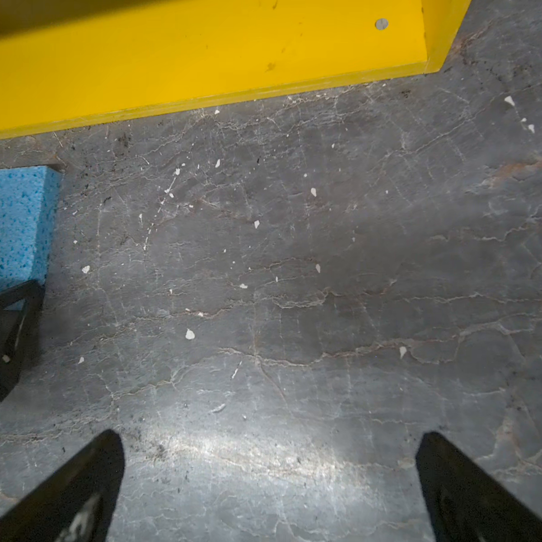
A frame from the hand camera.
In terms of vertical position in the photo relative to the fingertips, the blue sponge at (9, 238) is further up.
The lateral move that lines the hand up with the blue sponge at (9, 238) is 23 cm to the left.
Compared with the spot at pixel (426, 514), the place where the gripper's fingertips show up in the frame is higher.
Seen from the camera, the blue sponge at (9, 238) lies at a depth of 27 cm.
